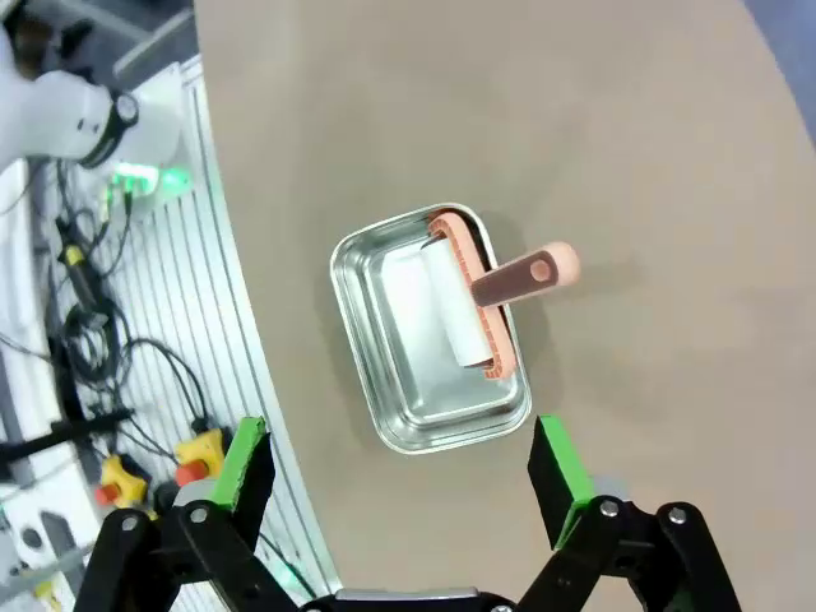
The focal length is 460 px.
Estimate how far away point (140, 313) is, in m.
0.666
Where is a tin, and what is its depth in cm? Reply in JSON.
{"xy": [427, 334], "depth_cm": 40.7}
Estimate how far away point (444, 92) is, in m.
0.392
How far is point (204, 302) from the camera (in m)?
0.632
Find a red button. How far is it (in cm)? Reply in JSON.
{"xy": [105, 494], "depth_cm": 60.8}
